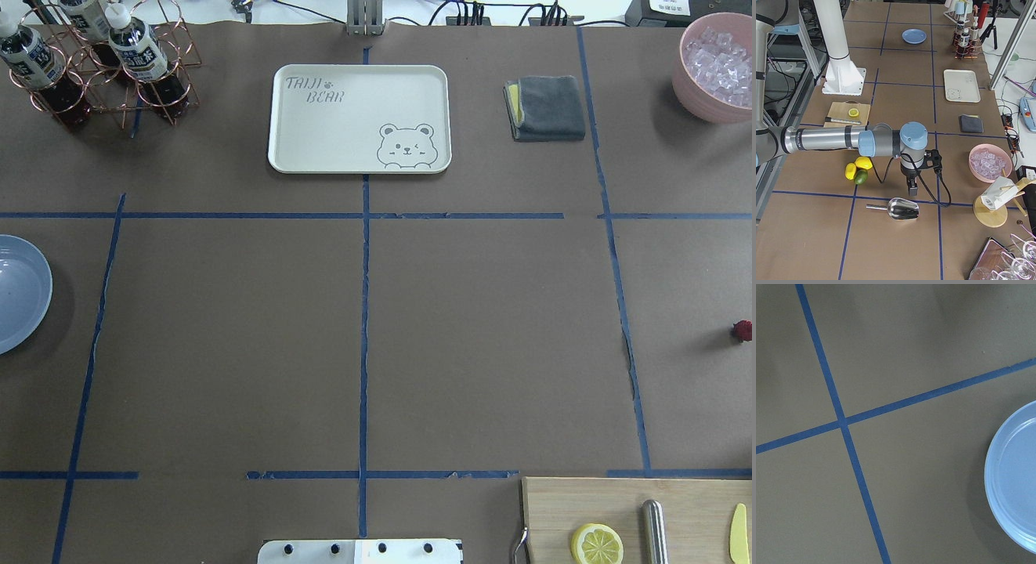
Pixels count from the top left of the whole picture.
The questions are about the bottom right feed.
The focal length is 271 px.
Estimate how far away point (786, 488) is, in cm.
35.1
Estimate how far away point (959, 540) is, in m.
0.355
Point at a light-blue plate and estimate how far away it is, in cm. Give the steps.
Position in the image: (1032, 476)
Endpoints: (1024, 405), (1024, 548)
Size in pixels = 548 - 405 = 143 px
Physical size ~ 18.4 cm
Distance = focal length * physical size / size in pixels = 271 * 18.4 / 143 = 34.9 cm
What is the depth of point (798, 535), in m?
0.349
